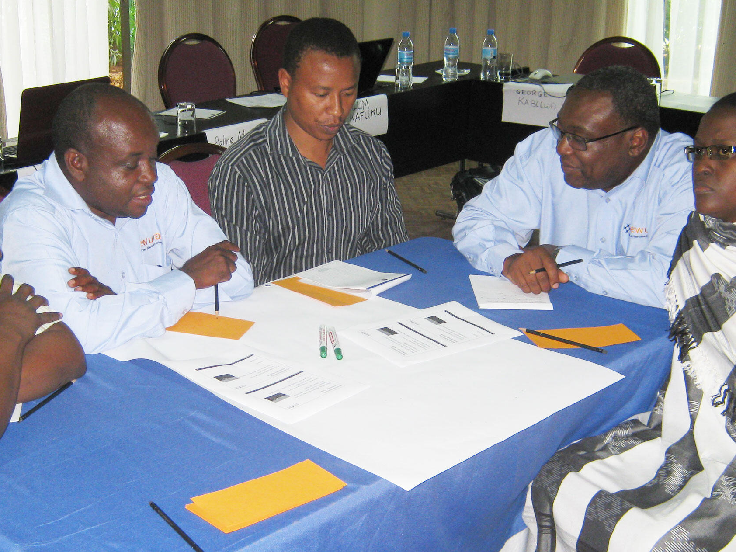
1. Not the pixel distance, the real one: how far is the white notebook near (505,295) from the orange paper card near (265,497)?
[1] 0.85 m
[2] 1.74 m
1
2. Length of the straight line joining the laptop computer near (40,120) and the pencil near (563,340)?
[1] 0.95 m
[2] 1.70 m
2
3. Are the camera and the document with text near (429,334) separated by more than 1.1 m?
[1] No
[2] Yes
2
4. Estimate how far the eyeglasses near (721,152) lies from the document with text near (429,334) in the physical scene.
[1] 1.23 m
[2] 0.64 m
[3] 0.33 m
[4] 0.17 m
2
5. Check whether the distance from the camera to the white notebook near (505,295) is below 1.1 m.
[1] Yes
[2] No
2
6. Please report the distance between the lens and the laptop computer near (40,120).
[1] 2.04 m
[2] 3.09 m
2
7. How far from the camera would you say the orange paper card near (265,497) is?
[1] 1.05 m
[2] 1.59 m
2
